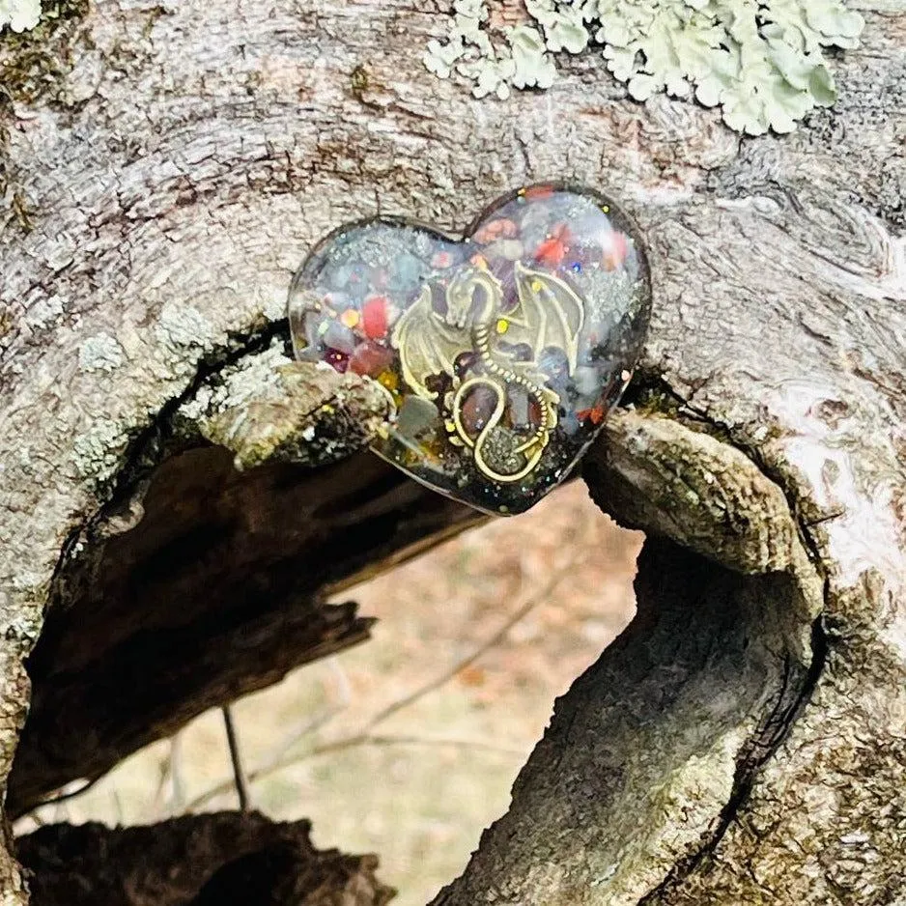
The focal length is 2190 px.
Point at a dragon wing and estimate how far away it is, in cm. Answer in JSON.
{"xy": [426, 344], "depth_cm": 31.1}
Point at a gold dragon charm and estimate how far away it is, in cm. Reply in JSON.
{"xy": [493, 353], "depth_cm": 31.2}
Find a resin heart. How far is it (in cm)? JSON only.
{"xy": [483, 336], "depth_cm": 31.2}
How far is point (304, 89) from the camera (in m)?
0.32
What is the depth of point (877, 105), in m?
0.33
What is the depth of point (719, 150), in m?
0.32
